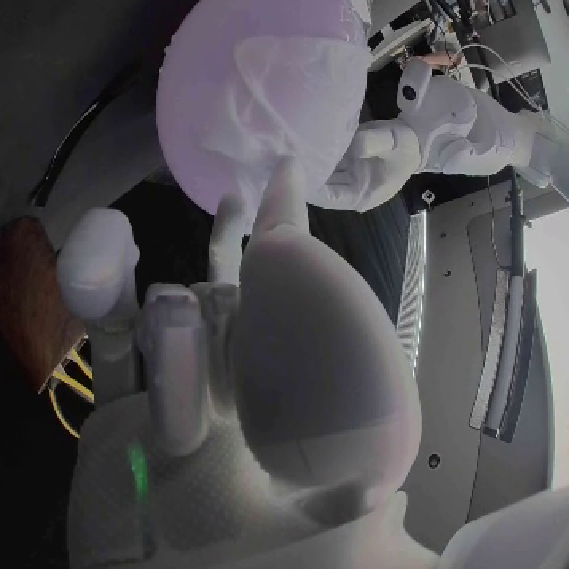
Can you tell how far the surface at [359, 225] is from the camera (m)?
Approximately 1.55 m.
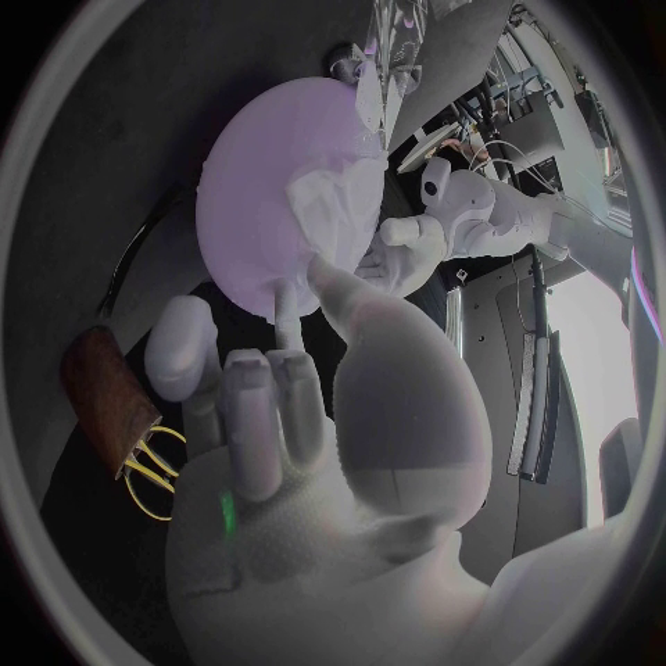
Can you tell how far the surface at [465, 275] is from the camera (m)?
Approximately 2.25 m.
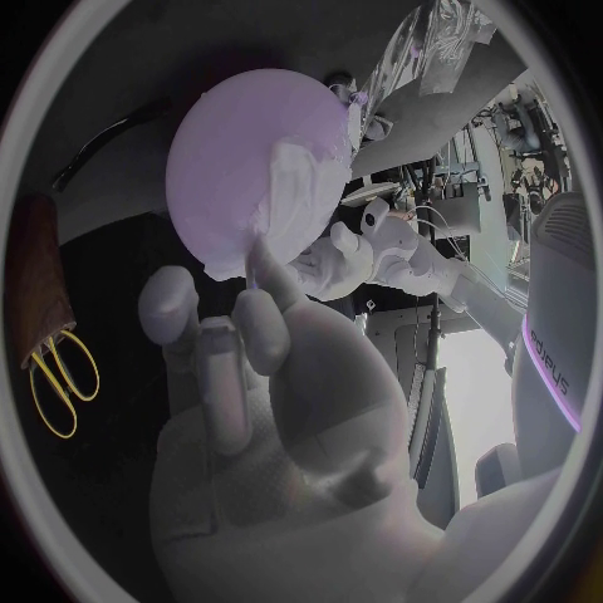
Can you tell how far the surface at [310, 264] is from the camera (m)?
Approximately 0.27 m.
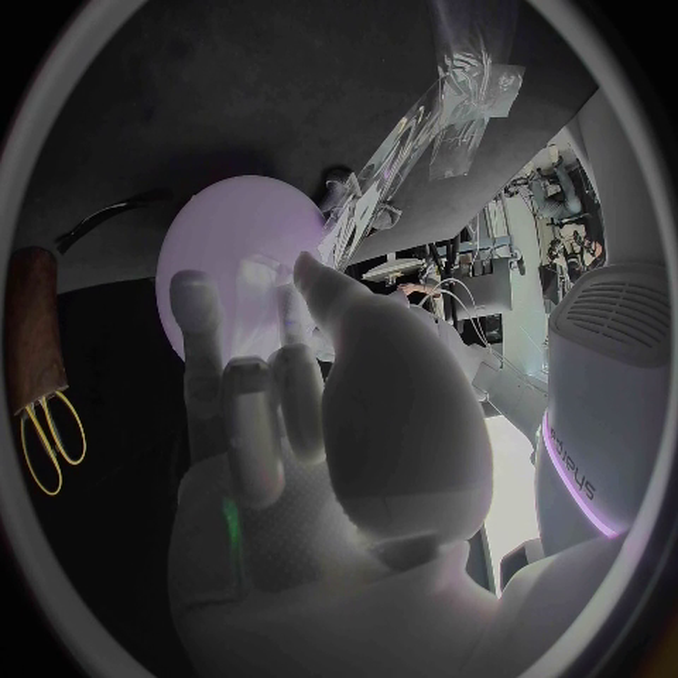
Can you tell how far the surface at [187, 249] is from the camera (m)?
Approximately 0.11 m.
